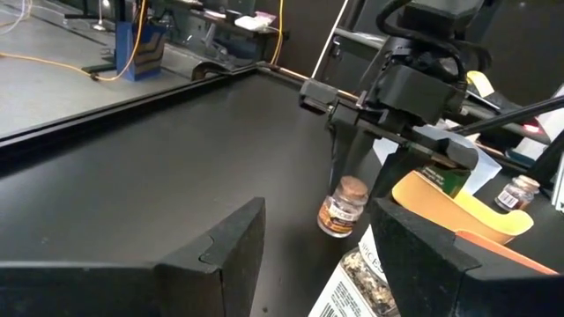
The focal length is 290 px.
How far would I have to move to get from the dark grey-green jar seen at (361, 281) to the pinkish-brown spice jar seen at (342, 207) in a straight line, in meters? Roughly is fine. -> 0.13 meters.
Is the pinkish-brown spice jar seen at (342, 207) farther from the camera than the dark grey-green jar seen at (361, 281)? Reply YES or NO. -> YES.
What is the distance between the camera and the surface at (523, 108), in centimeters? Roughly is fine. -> 62 centimeters.
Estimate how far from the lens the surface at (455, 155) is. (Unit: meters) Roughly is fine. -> 0.26 meters.
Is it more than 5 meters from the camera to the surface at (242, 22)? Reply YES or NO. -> NO.
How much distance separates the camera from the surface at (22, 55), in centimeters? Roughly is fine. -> 248 centimeters.
